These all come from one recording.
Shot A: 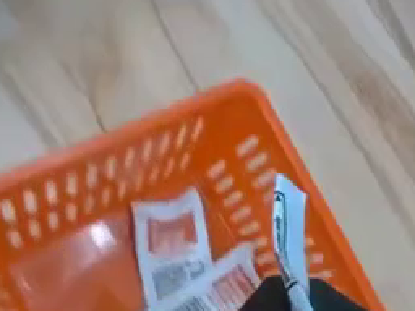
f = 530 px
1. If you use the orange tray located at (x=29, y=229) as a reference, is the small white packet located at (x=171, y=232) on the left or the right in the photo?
right
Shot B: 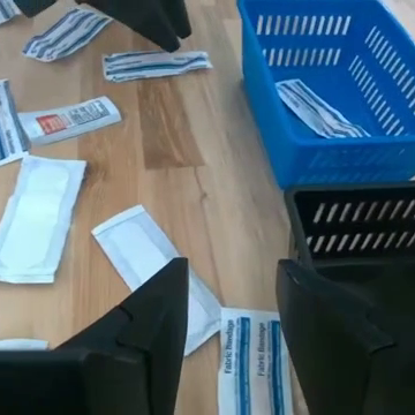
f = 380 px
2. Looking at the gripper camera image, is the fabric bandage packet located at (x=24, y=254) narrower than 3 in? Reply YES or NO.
YES
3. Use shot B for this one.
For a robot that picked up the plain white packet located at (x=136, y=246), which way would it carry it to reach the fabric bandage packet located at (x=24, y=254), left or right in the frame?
left
